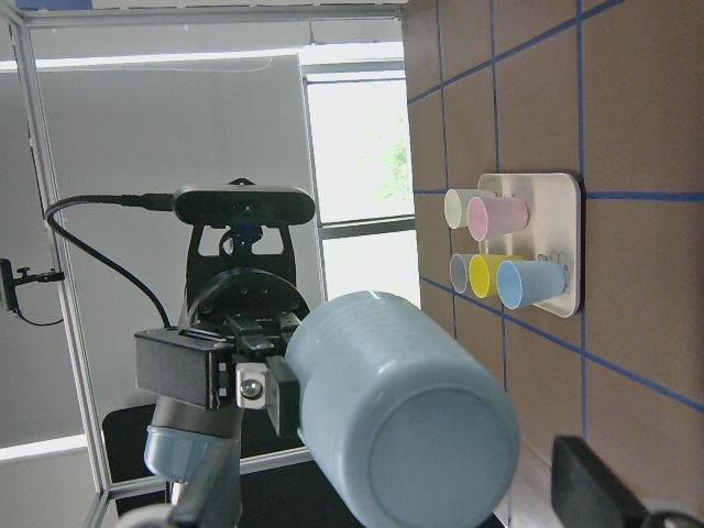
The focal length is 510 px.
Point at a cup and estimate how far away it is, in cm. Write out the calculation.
Location: (492, 215)
Edge pixels: (468, 221), (525, 205)
Apparent size = √((525 − 468)² + (221 − 205)²) = 59 px
True size ≈ 10.0 cm
Distance = focal length × true size / apparent size = 510 × 10.0 / 59 = 86.4 cm
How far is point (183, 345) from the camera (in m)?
0.226
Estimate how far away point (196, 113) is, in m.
2.285
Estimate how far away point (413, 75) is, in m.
1.326
